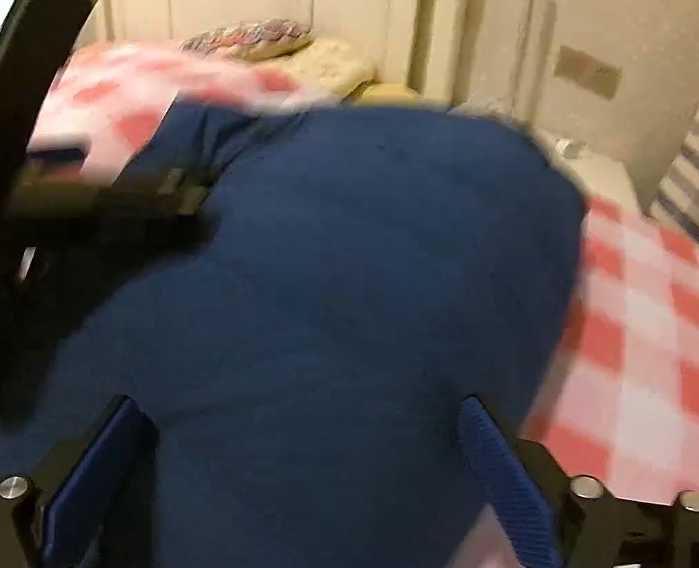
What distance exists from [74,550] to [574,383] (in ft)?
0.858

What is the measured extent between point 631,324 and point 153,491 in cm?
32.9

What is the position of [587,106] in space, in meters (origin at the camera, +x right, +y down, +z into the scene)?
(0.649, -0.468, 0.929)

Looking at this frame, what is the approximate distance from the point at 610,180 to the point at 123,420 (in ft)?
3.435

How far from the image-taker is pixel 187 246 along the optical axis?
0.490 ft

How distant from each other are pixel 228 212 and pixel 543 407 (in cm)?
19.7

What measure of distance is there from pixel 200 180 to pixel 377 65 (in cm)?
109.2

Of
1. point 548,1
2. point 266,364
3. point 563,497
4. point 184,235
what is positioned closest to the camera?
point 563,497

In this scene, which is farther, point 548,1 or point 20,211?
point 548,1

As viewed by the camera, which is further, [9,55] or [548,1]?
[548,1]

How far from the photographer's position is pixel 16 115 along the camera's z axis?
0.295 ft

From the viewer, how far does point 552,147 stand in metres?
0.909

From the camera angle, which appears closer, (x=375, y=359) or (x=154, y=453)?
(x=154, y=453)

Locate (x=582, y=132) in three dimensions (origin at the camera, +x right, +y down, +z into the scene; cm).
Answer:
(64.7, -40.7, 97.6)

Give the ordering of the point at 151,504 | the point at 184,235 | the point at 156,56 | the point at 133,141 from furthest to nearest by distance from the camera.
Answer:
the point at 156,56
the point at 133,141
the point at 184,235
the point at 151,504

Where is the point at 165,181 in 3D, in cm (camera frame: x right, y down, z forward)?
(-7.3, -4.2, 15.5)

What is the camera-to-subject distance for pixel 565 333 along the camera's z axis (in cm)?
26.3

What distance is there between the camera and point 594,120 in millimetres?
937

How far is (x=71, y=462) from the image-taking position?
0.229 feet

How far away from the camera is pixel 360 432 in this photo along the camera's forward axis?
111 millimetres

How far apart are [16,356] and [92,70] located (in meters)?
0.538

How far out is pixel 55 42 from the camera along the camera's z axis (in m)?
0.091

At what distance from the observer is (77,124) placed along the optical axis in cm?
34.8
